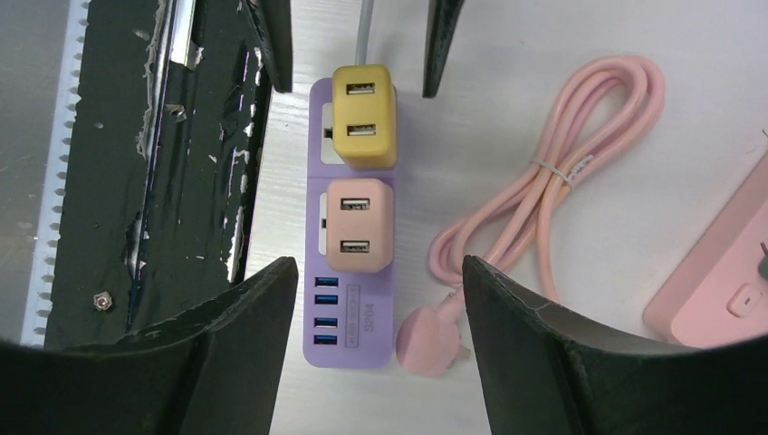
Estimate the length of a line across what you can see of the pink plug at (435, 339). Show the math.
True span: about 3.5 cm
Edge pixels: (421, 307), (448, 367)
Span in the image = sqrt((448 - 421)^2 + (367 - 307)^2) = 66 px
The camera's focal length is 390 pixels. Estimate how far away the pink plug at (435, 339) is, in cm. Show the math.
Distance = focal length * true span / span in the image = 390 * 3.5 / 66 = 20.7 cm
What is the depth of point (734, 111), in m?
0.238
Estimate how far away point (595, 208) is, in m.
0.238
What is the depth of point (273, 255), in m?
0.243
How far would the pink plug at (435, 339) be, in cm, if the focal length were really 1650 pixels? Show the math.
Distance = focal length * true span / span in the image = 1650 * 3.5 / 66 = 87.5 cm
